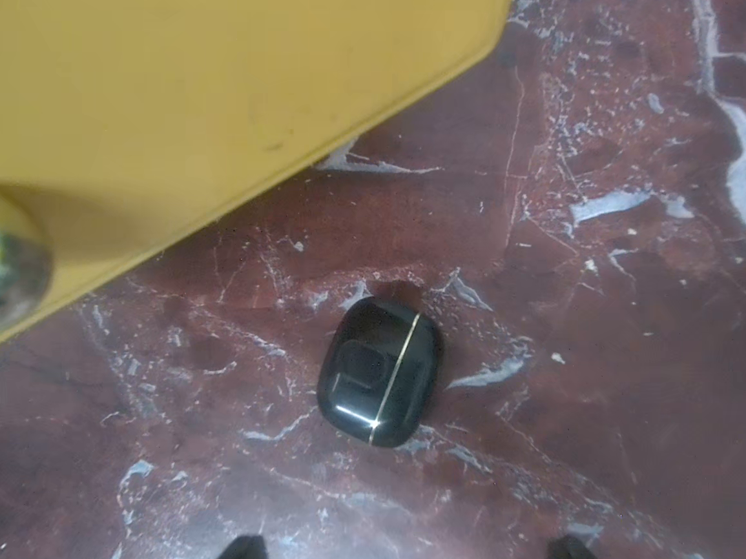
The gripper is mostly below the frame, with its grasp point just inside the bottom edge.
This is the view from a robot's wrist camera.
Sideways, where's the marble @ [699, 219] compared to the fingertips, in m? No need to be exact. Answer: Right 0.13 m.
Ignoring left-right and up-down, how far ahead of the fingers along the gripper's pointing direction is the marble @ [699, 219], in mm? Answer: 120 mm.
